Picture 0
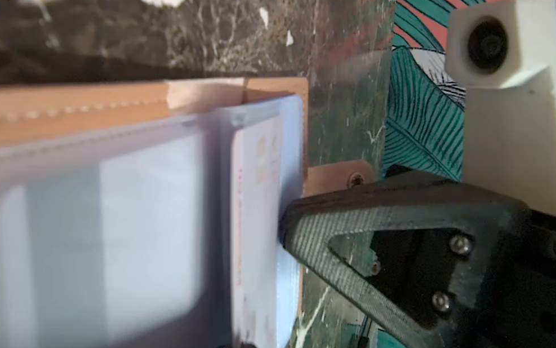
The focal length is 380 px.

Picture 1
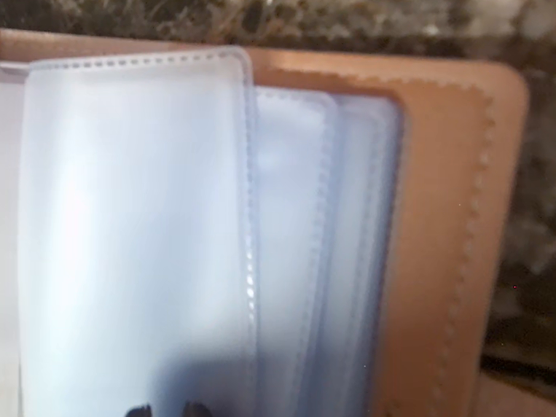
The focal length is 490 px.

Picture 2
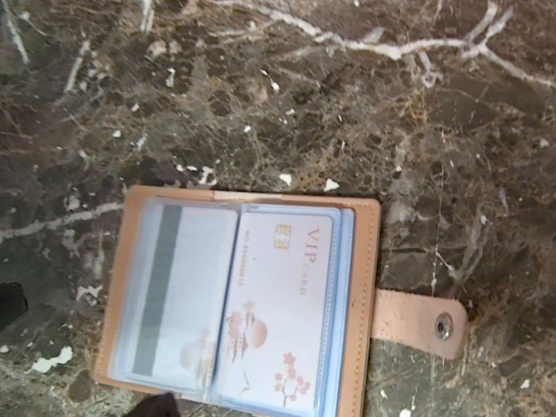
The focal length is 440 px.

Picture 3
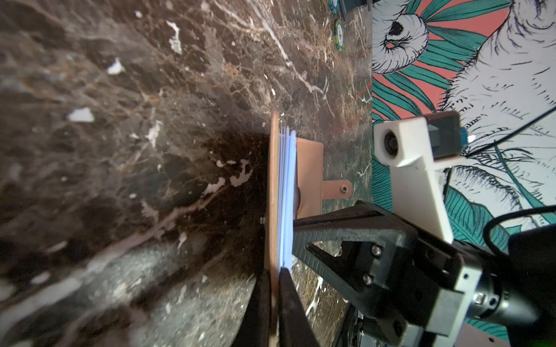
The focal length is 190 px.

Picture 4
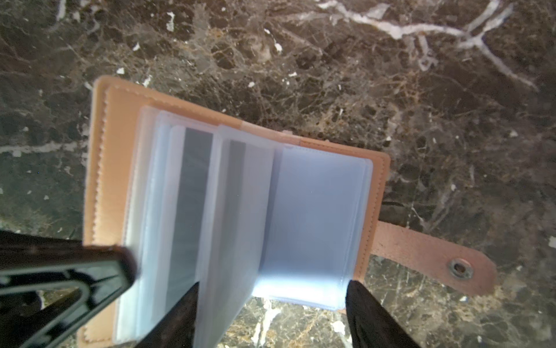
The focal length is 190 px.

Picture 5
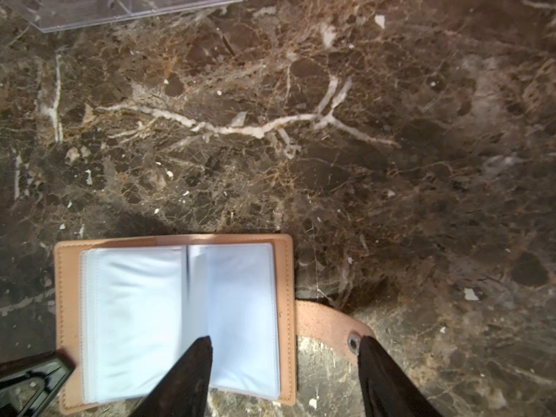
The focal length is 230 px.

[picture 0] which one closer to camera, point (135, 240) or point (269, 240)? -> Point (135, 240).
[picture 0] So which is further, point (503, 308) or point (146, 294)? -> Point (503, 308).
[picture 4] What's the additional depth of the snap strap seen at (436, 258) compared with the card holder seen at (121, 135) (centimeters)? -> 3.9 centimeters.
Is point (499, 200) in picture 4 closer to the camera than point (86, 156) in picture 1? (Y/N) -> N.
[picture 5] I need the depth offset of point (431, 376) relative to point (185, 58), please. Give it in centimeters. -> -4.5 centimeters.
